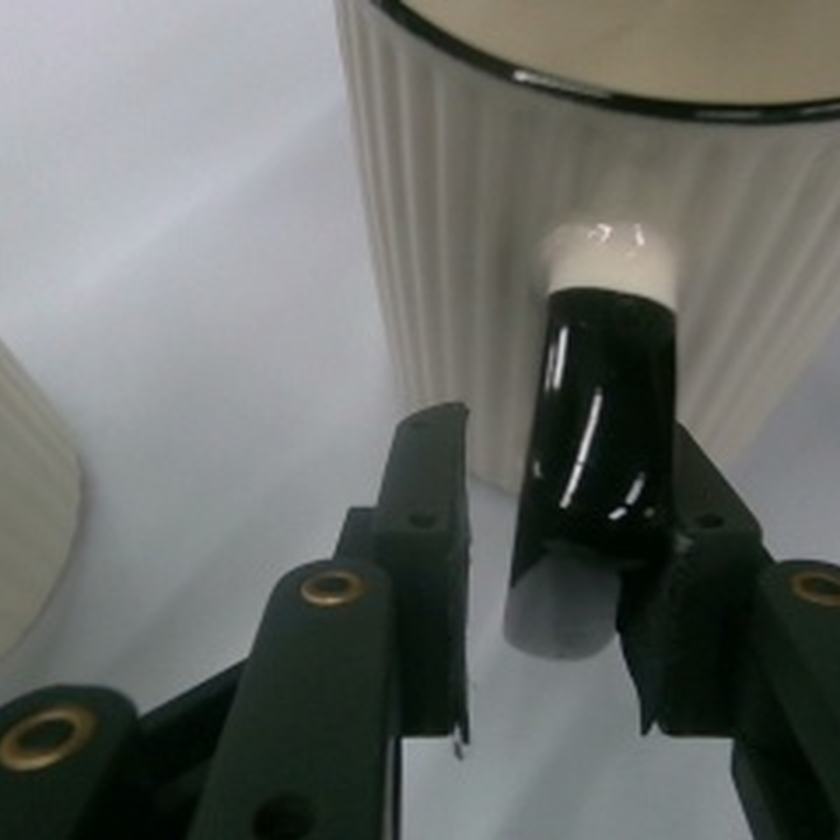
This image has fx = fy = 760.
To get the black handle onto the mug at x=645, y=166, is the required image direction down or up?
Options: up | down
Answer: up
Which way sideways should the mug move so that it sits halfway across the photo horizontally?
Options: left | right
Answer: left
